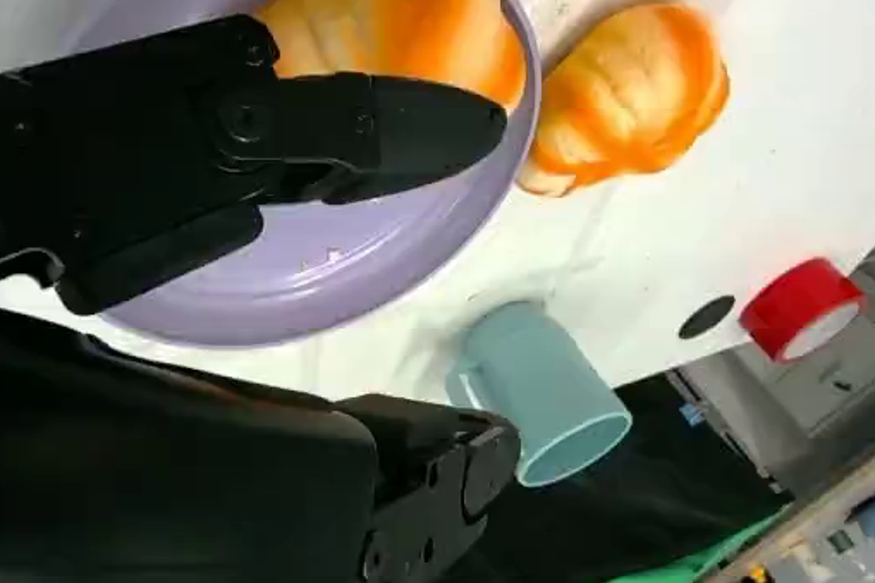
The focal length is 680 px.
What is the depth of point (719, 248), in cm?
49.1
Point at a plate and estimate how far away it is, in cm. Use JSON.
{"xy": [358, 265], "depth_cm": 32.1}
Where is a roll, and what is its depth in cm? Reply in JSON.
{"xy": [401, 14], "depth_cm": 19.3}
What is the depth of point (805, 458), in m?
1.79
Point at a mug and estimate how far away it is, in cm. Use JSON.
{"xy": [545, 394], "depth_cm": 39.1}
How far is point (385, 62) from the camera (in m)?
0.19
